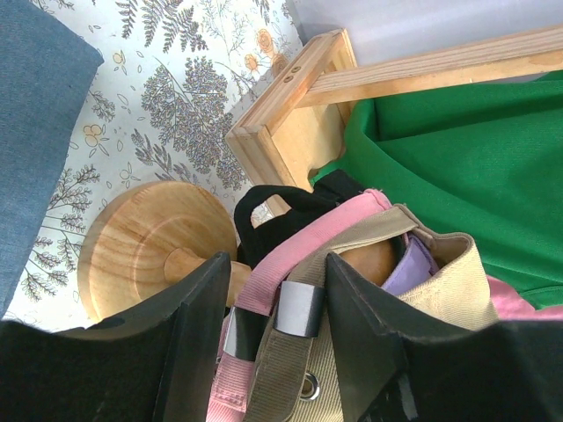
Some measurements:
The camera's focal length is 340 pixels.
1. Q: how far are the fingertips from the pink hat?
1.6 cm
2. Tell me whether the round wooden stand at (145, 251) or the tan strap is closer to the end effector's fingertips.
A) the tan strap B) the round wooden stand
A) the tan strap
